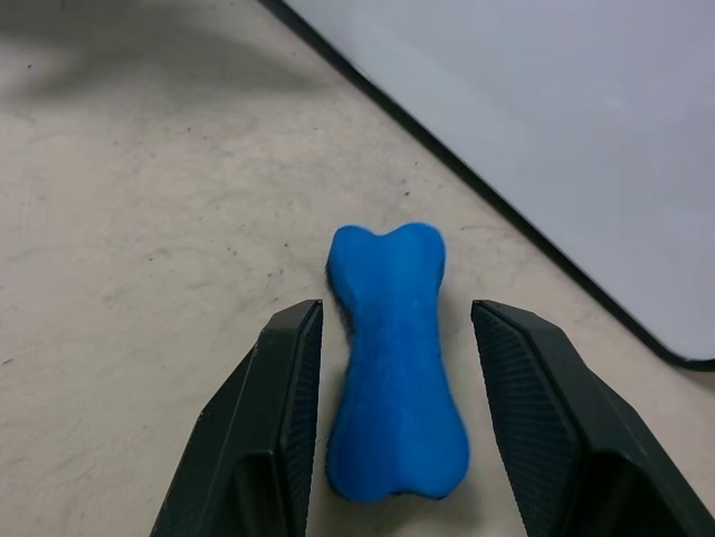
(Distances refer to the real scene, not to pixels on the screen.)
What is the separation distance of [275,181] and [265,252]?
3.1 cm

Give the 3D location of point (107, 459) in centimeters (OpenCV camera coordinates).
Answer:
(-5.5, 4.3, 9.9)

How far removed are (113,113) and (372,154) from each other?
0.097m

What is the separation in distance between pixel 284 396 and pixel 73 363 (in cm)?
7.2

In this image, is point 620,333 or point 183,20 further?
point 183,20

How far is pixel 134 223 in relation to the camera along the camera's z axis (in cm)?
13.5

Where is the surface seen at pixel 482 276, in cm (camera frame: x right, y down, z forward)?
(4.7, 0.3, 15.7)

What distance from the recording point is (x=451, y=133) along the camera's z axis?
17.6 cm

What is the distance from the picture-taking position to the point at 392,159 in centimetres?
18.0

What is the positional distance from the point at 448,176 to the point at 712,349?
108 millimetres

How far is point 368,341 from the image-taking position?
0.376 ft

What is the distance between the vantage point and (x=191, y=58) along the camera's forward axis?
0.184 metres

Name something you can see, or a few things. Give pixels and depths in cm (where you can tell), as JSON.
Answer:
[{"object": "eraser", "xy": [394, 357], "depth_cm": 11.0}, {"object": "whiteboard", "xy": [535, 101]}]

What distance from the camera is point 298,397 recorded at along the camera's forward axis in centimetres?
7.1

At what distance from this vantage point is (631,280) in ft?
0.492

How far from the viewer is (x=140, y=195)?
141 millimetres

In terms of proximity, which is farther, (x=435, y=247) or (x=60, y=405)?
(x=435, y=247)

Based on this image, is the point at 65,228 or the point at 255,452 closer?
the point at 255,452
